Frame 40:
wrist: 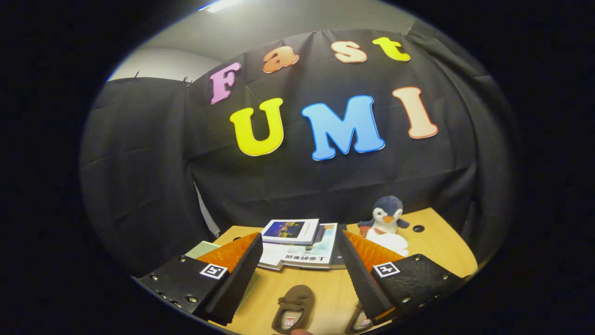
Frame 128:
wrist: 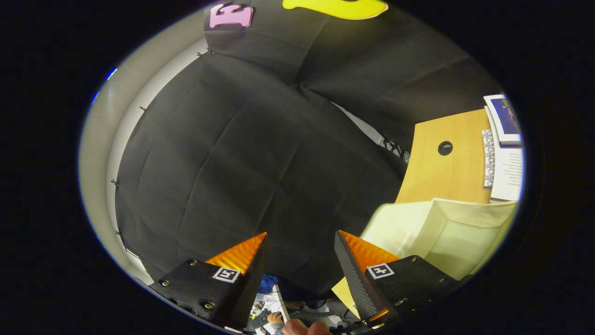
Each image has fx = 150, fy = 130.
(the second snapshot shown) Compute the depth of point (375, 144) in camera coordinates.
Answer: 31.4 inches.
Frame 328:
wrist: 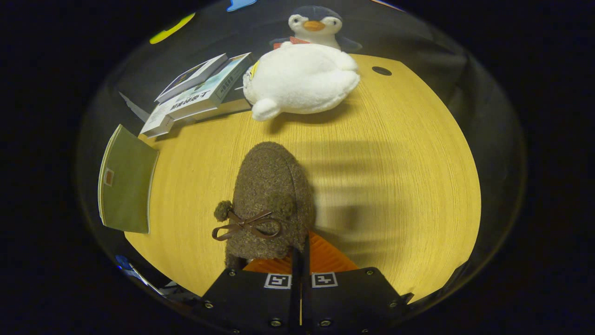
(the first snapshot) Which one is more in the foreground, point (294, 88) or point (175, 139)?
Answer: Point (294, 88).
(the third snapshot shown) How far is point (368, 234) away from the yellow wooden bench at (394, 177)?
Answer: 3.9 inches.
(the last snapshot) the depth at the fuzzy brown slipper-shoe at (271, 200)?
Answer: 4.6 inches.
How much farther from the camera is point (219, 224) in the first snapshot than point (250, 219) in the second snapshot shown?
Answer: 12.0 inches.
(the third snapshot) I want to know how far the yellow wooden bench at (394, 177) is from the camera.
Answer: 7.6 inches.
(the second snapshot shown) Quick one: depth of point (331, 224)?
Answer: 31.0 inches.
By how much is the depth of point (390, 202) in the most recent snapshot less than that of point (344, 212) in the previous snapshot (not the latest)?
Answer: 24.0 inches.
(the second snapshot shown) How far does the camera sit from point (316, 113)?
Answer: 28.7 inches.
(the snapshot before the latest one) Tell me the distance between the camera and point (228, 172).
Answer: 26.5 inches.
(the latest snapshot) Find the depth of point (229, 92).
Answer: 9.7 inches.
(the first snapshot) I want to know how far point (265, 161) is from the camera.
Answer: 30.9 inches.
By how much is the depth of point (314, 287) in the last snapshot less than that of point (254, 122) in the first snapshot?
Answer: 28.0 inches.
